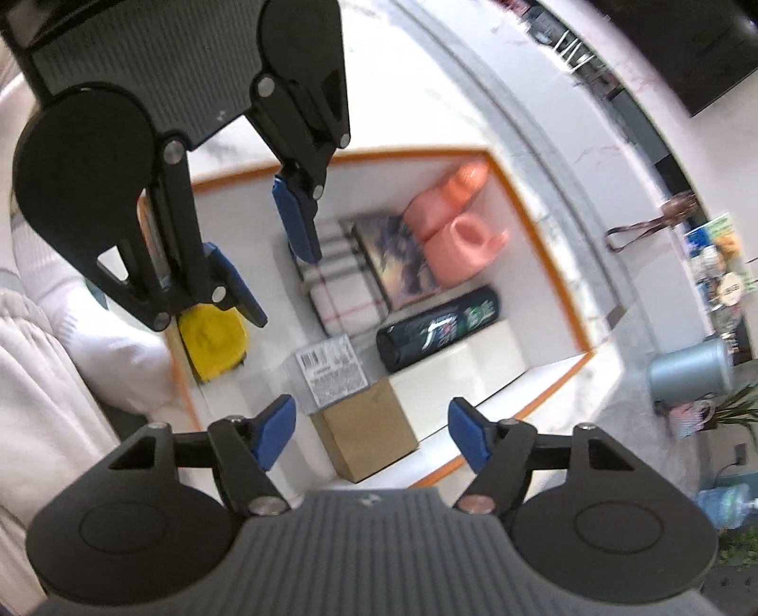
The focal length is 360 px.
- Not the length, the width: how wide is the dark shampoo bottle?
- About 40 mm.
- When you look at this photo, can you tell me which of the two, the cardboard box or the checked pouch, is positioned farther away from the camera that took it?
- The checked pouch.
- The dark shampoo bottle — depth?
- About 319 mm.
